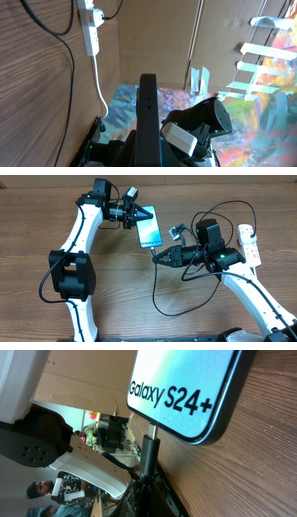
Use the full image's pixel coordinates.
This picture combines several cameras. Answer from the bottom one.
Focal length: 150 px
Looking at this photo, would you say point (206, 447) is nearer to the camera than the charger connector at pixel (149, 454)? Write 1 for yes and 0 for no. 0
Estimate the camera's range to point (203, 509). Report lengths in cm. 34.7 cm or so.
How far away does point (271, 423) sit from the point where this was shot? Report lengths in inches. The camera is 9.8 in from point (271, 423).
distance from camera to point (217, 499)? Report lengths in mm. The depth is 318 mm.
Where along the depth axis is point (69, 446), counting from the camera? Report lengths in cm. It's roughly 26.1 cm from the lens.
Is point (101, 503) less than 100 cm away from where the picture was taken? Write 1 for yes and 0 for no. 0
